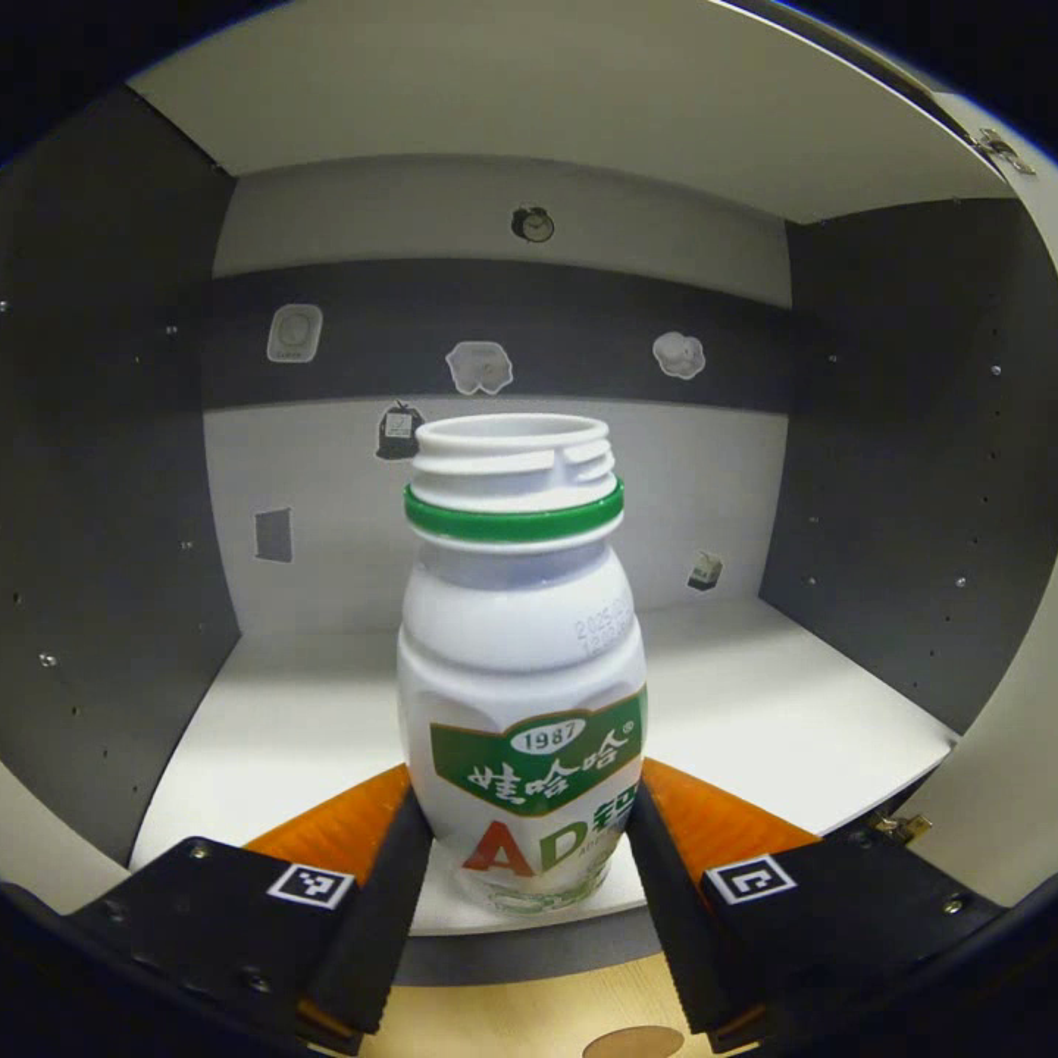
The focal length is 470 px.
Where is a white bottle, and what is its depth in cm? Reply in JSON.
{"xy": [520, 634], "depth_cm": 6.7}
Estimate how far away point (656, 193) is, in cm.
28.1
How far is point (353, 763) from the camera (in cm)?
21.5
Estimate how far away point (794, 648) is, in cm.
33.8
